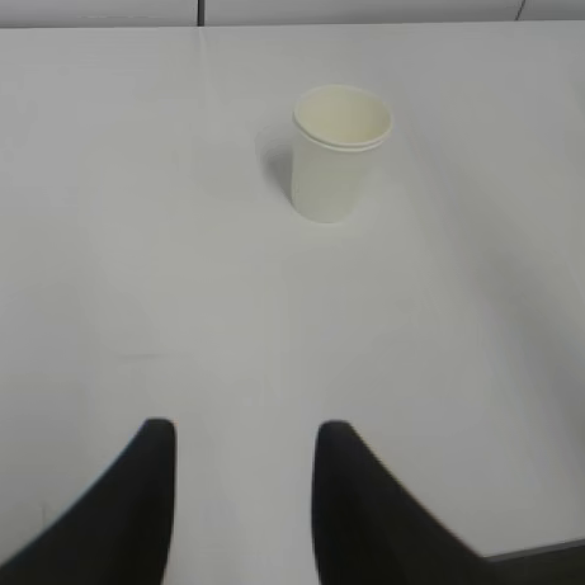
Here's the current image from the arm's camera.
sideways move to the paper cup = right 8 centimetres
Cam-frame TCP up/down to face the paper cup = up
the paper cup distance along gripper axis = 40 centimetres
